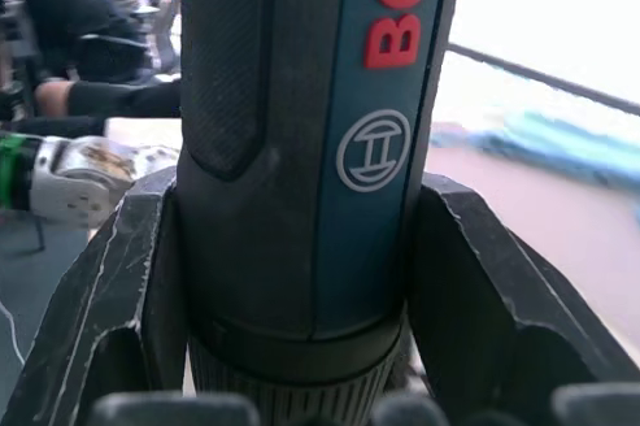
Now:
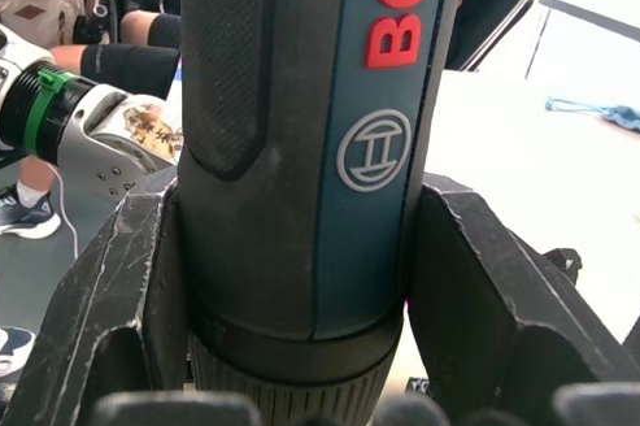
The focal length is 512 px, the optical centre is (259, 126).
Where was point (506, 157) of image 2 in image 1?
hidden
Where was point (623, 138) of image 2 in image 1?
[497, 163]
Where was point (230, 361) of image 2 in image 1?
on the gripper
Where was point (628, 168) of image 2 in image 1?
[502, 190]
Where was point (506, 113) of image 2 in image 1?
hidden
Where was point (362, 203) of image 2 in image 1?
on the gripper
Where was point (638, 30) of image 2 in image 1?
[502, 61]
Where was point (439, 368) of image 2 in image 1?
on the gripper
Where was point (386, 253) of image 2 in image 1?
on the gripper
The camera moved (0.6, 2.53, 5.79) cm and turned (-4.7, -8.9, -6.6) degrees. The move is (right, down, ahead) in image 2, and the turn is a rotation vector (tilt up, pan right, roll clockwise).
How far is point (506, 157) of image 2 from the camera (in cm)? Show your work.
Match in image 1: hidden, so can't triangulate
Depth ≈ 49.4 cm
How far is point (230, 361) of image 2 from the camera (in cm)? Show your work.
Match in image 1: it moves with the camera, so can't triangulate
Depth ≈ 8.0 cm
